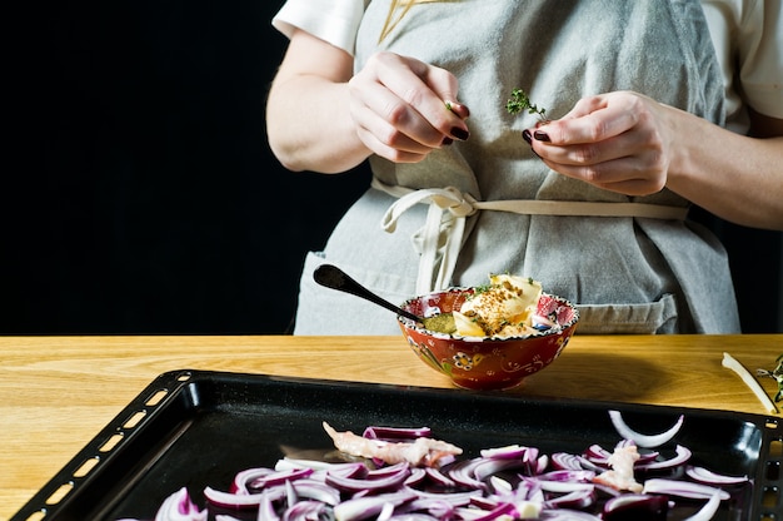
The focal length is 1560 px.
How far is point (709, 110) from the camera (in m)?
1.563
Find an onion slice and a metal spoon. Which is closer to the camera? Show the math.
Onion slice: at (644, 437), depth ≈ 119.9 cm
Metal spoon: at (355, 288), depth ≈ 135.1 cm
Depths: 119.9 < 135.1
Closer to the camera: onion slice
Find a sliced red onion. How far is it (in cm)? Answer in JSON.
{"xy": [683, 489], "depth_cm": 112.6}
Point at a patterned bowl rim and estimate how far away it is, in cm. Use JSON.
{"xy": [492, 338], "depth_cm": 123.9}
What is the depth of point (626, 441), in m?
1.194
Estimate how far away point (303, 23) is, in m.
1.640
